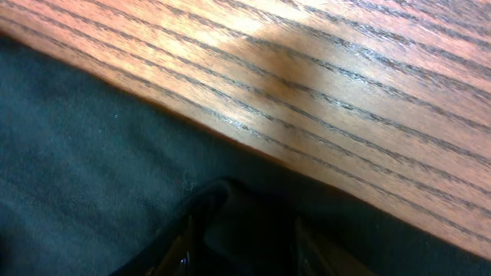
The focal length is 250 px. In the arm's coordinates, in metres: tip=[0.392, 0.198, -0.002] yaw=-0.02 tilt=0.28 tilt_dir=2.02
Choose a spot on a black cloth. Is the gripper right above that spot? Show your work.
Black cloth: at (91, 176)
Going straight down, the gripper lands at: (244, 221)
Gap right in the picture ~ -0.068 m
Gap up in the picture ~ 0.015 m
Picture right, in the arm's axes = (cos(yaw), sin(yaw)) = (cos(-0.02), sin(-0.02)) = (1.000, -0.020)
Picture up, in the arm's axes = (-sin(yaw), cos(yaw)) = (0.020, 1.000)
Move = gap right * picture right + gap up * picture up = -0.068 * (1.000, -0.020) + 0.015 * (0.020, 1.000) = (-0.068, 0.016) m
New position = tip + move = (0.392, 0.198) + (-0.068, 0.016) = (0.324, 0.214) m
Distance to move = sqrt((-0.068)**2 + 0.016**2) = 0.070 m
Lined up (within 0.02 m)? 0.070 >= 0.02, so no
